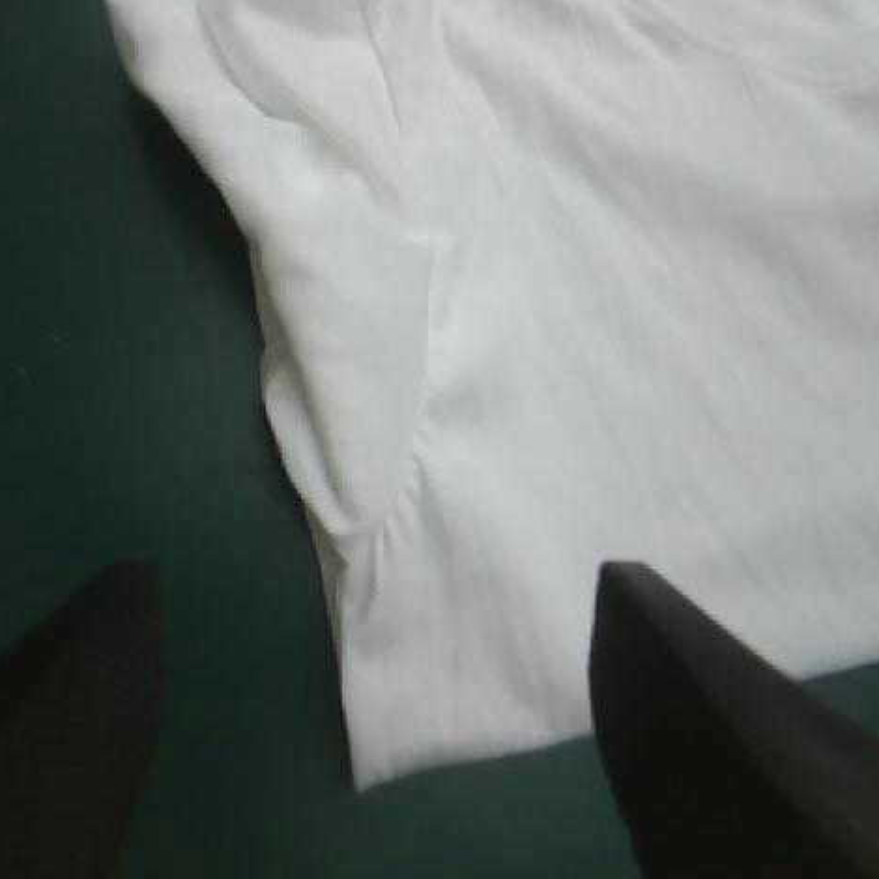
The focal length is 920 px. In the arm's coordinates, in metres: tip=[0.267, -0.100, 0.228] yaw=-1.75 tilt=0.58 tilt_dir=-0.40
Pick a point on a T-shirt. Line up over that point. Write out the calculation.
T-shirt: pixel (618, 253)
Spot straight below the gripper: (308, 596)
Gap right in the image: about 0.102 m
Gap up in the image: about 0.107 m
Image right, in the arm's axes = (cos(yaw), sin(yaw)) = (cos(-1.75), sin(-1.75)) = (-0.178, -0.984)
Image up, in the arm's axes = (-sin(yaw), cos(yaw)) = (0.984, -0.178)
Move = gap right * image right + gap up * image up = 0.102 * (-0.178, -0.984) + 0.107 * (0.984, -0.178) = (0.087, -0.119) m
Target = tip + move = (0.267, -0.100) + (0.087, -0.119) = (0.354, -0.219) m
Distance to move = sqrt(0.087^2 + (-0.119)^2) = 0.147 m
Already lined up (within 0.02 m)? 0.147 >= 0.02, so no
